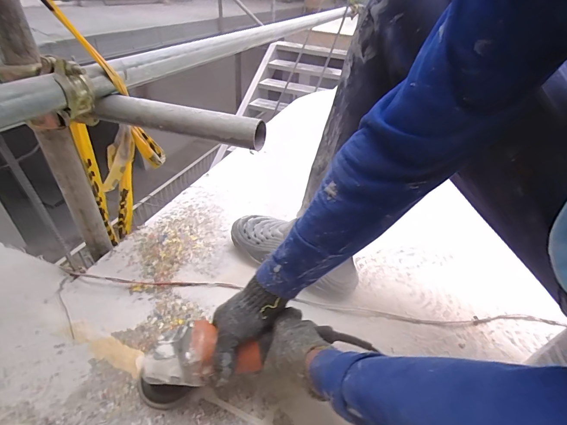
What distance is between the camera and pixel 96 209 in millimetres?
627

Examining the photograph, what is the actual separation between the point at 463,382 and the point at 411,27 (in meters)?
0.379

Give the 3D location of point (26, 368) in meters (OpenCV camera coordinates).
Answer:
(-0.392, 0.238, 0.465)

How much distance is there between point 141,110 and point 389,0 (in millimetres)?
386

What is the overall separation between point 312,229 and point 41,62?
18.20 inches

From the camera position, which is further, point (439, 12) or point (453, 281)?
point (453, 281)

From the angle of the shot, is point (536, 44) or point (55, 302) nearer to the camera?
point (536, 44)

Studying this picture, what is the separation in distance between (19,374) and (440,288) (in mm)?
770

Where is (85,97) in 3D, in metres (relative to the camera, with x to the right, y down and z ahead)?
(-0.299, -0.173, 0.460)

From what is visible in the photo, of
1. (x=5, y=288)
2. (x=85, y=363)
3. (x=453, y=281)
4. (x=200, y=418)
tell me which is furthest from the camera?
(x=453, y=281)

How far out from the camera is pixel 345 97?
46.4 centimetres

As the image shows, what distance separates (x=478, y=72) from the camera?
0.776 ft

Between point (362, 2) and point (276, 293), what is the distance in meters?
2.221

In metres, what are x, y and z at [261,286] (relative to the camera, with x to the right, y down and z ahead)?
(-0.029, 0.099, 0.405)

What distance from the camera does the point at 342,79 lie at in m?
0.477

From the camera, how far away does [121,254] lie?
0.661m

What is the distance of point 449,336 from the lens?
0.578m

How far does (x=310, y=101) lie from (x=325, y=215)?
1.450 meters

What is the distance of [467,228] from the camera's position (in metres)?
0.766

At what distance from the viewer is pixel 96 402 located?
1.448 feet

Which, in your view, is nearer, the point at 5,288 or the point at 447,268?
the point at 5,288

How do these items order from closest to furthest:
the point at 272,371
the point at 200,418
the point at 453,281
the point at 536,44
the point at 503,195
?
the point at 536,44 < the point at 503,195 < the point at 272,371 < the point at 200,418 < the point at 453,281

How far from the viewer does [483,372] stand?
0.752 ft
